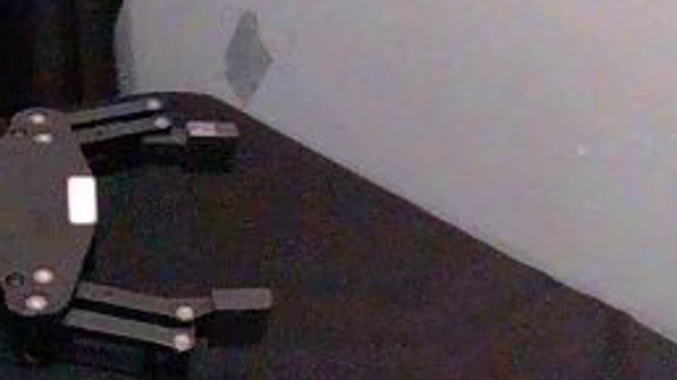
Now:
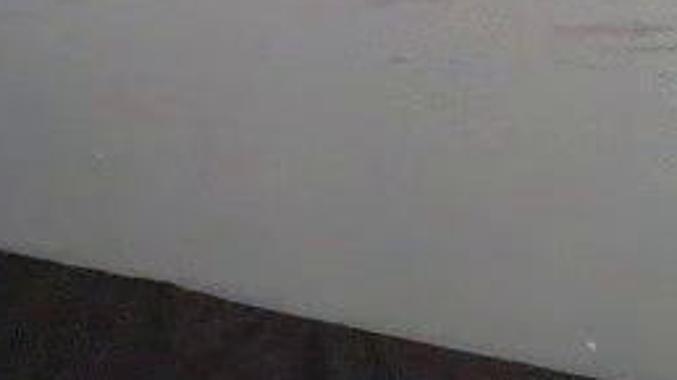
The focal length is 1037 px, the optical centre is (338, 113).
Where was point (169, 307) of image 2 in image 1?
[626, 341]
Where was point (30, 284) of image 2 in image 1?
[470, 264]
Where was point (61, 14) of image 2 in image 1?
out of view
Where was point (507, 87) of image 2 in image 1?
out of view
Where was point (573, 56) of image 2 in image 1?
out of view
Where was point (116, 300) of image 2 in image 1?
[565, 312]
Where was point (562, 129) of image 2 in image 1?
out of view
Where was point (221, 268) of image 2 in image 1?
out of view
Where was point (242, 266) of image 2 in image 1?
out of view
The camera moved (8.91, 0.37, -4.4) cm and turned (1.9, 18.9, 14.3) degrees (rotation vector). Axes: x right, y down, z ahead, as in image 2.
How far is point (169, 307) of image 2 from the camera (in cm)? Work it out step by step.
In image 1: (626, 341)
Lens distortion: small
Corrected for the turn = (626, 341) rotated by (-1.9, -18.9, -14.3) degrees = (330, 333)
Disparity in x = 330 - 169 = 161 px
Pixels from centre = 330 - 338 = -8 px
Depth = (focal length · move right - pixels from centre · move ahead) / disparity = (1037 · 8.91 - (-8) · (-4.4)) / 161 = (9239.67 - 35.2) / 161 = 9204.47 / 161 = 57.2 cm
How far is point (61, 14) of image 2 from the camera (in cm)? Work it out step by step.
In image 1: out of view, so can't triangulate
Estimated depth ≈ 57.3 cm
